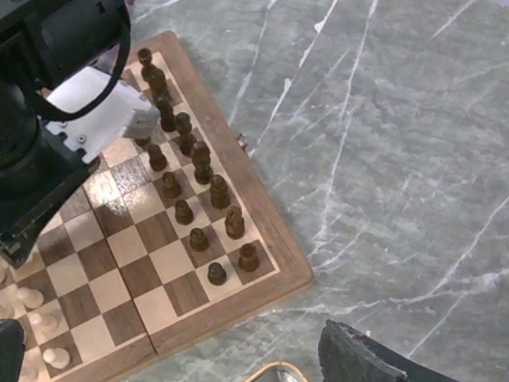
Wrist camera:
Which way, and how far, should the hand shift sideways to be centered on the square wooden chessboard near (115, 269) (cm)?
left: 5.9 cm
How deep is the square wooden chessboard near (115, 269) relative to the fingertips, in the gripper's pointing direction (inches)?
about 8.1 in
